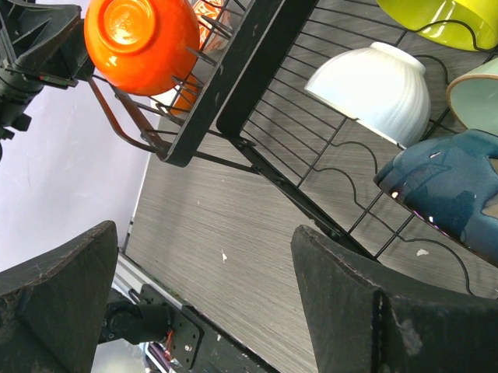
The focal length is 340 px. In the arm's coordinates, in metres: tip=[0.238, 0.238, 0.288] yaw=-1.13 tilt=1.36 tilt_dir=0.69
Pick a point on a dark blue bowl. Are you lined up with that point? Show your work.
Dark blue bowl: pixel (465, 179)
Spot straight below the gripper: (425, 277)
Error right in the image: about 0.072 m
Error up in the image: about 0.043 m
Image right, in the arm's axes = (cos(yaw), sin(yaw)) = (cos(-1.13), sin(-1.13)) = (0.427, -0.904)
Image up, in the arm's axes = (-sin(yaw), cos(yaw)) = (0.904, 0.427)
Move = error right * image right + error up * image up = 0.072 * (0.427, -0.904) + 0.043 * (0.904, 0.427) = (0.070, -0.047) m
Target = tip + move = (0.238, 0.238) + (0.070, -0.047) = (0.308, 0.191) m
Distance to move = sqrt(0.070^2 + (-0.047)^2) = 0.084 m
Lined up (within 0.02 m)? 0.084 >= 0.02, so no
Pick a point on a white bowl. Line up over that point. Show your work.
White bowl: pixel (369, 81)
Spot straight below the gripper: (425, 277)
Error right in the image: about 0.027 m (measured parallel to the ground, though from here the point appears left of the landing spot)
Error up in the image: about 0.147 m
Image right, in the arm's axes = (cos(yaw), sin(yaw)) = (cos(-1.13), sin(-1.13)) = (0.427, -0.904)
Image up, in the arm's axes = (-sin(yaw), cos(yaw)) = (0.904, 0.427)
Move = error right * image right + error up * image up = 0.027 * (0.427, -0.904) + 0.147 * (0.904, 0.427) = (0.144, 0.038) m
Target = tip + move = (0.238, 0.238) + (0.144, 0.038) = (0.382, 0.276) m
Distance to move = sqrt(0.144^2 + 0.038^2) = 0.149 m
Lined up before the move (within 0.02 m)? 0.149 >= 0.02, so no
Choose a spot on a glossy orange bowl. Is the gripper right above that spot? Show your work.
Glossy orange bowl: pixel (140, 31)
Spot straight below the gripper: (425, 277)
Error right in the image: about -0.089 m
Error up in the image: about 0.191 m
Image right, in the arm's axes = (cos(yaw), sin(yaw)) = (cos(-1.13), sin(-1.13)) = (0.427, -0.904)
Image up, in the arm's axes = (-sin(yaw), cos(yaw)) = (0.904, 0.427)
Move = error right * image right + error up * image up = -0.089 * (0.427, -0.904) + 0.191 * (0.904, 0.427) = (0.135, 0.162) m
Target = tip + move = (0.238, 0.238) + (0.135, 0.162) = (0.373, 0.400) m
Distance to move = sqrt(0.135^2 + 0.162^2) = 0.211 m
Lined up (within 0.02 m)? 0.211 >= 0.02, so no
